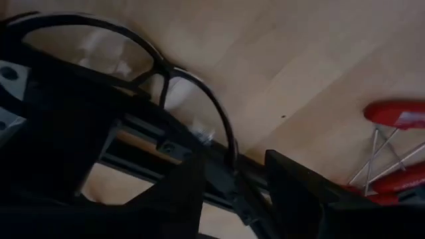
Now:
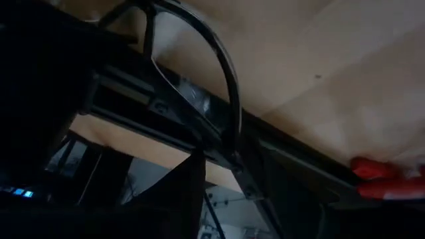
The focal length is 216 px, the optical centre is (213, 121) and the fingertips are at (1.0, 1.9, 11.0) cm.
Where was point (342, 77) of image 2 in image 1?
[299, 115]
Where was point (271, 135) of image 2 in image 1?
[253, 166]
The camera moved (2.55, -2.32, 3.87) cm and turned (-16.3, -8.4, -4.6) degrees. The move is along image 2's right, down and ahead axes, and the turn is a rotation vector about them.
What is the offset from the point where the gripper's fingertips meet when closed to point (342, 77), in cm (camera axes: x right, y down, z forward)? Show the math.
Match in image 1: (299, 115)
Lens distortion: small
Without the rotation = (299, 115) rotated by (16.3, 8.4, 4.6) degrees = (347, 58)
Parallax in y = 58 − 77 = -19 px
Pixels from centre = 58 − 121 = -63 px
Depth = (focal length × move down − pixels from centre × move ahead) ÷ parallax = (216 × (-2.32) − (-63) × 3.87) ÷ (-19) = (-501.12 − (-243.81)) ÷ (-19) = -257.31 ÷ (-19) = 13.5 cm
Right of the camera = (x − centre x) × depth ÷ focal length = (342 − 213) × 13.5 ÷ 216 = 8.1 cm
Down from the camera = (y − centre y) × depth ÷ focal length = (77 − 121) × 13.5 ÷ 216 = -2.8 cm
From the fingertips = (right, down, depth) − fingertips = (8.1, -2.8, 13.5) − (1.0, 1.9, 11.0) = (7.1, -4.7, 2.5) cm
Is that point where the fingertips would close? no
